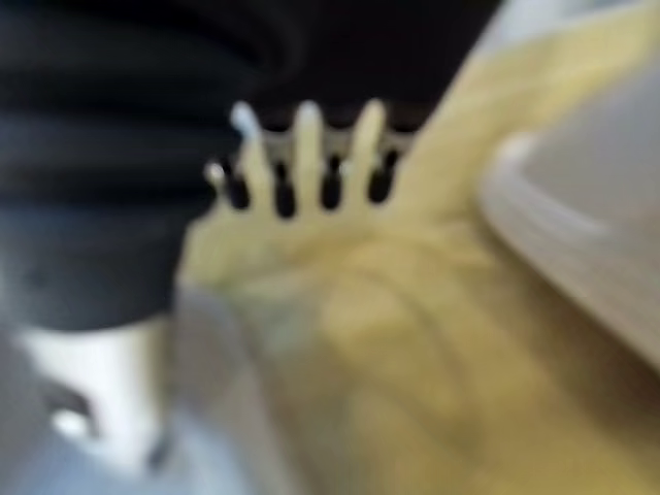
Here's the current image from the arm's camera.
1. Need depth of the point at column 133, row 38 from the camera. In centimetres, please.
I'd estimate 5.3 cm.
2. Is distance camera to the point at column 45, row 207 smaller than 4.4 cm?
No
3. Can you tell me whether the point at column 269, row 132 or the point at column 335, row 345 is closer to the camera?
The point at column 269, row 132 is the nearer one.
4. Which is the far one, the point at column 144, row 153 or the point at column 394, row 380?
The point at column 394, row 380 is deeper.
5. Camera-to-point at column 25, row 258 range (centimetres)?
It's roughly 7.1 cm from the lens.
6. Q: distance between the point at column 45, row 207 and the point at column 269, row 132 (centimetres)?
My estimate is 6.0 cm.
